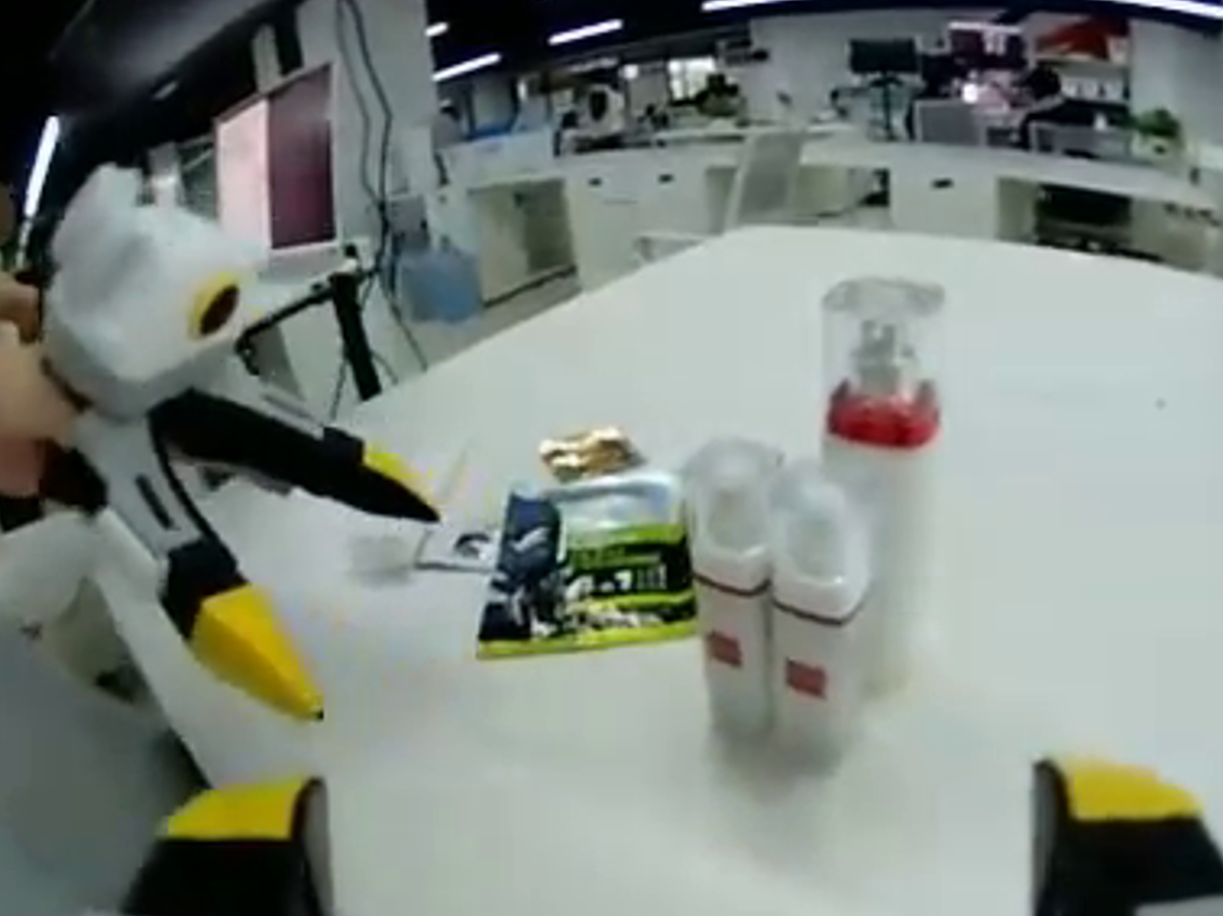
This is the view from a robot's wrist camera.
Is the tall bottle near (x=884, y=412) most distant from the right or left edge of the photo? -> Left.
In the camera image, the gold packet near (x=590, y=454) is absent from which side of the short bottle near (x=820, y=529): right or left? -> Right.
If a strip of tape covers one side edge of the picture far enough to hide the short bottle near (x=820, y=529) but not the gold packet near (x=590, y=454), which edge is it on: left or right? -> Right.
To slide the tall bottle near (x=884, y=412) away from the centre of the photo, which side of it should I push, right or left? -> Left.
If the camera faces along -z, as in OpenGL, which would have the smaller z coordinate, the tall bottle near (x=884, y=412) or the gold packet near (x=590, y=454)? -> The gold packet.
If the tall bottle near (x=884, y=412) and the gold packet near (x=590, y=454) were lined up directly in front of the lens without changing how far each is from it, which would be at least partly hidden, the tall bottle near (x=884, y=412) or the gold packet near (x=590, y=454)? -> The gold packet.
